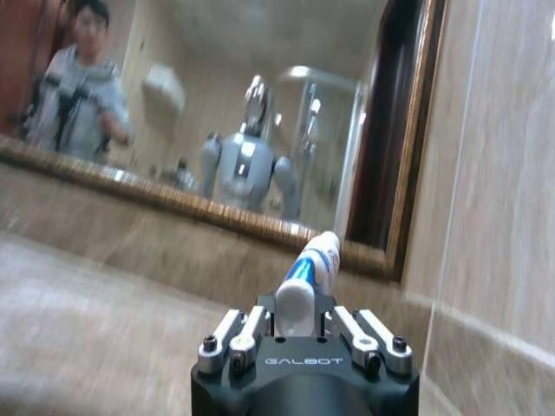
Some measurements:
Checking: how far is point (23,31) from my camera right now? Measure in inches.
82.1

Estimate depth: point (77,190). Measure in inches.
27.0

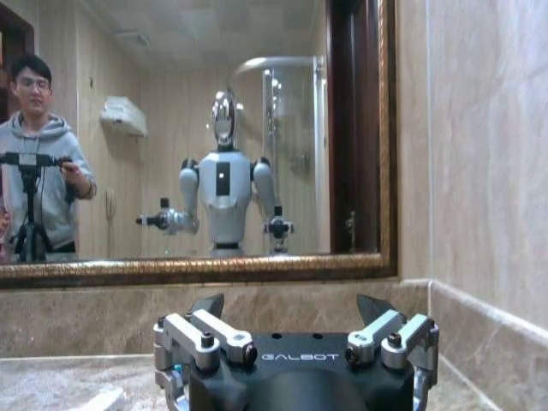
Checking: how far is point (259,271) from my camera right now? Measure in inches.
26.9

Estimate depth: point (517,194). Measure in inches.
17.8

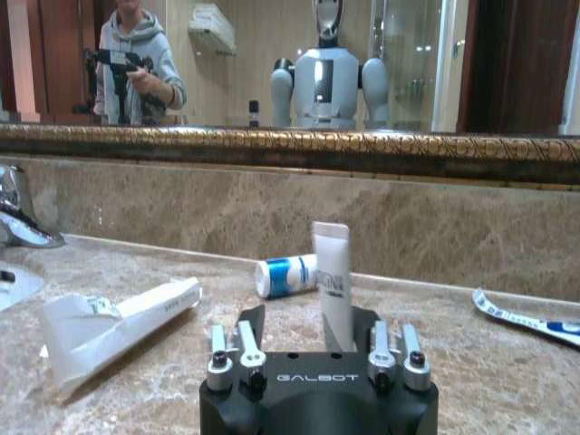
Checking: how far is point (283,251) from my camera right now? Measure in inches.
20.9

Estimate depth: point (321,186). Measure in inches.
19.8

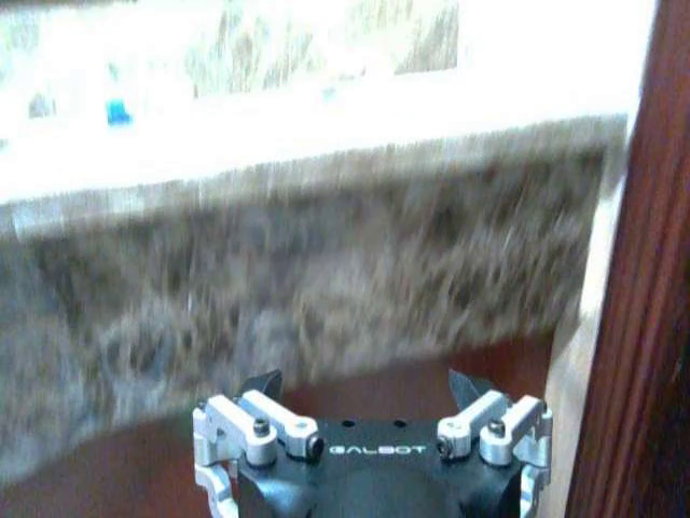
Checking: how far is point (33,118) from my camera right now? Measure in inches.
22.6

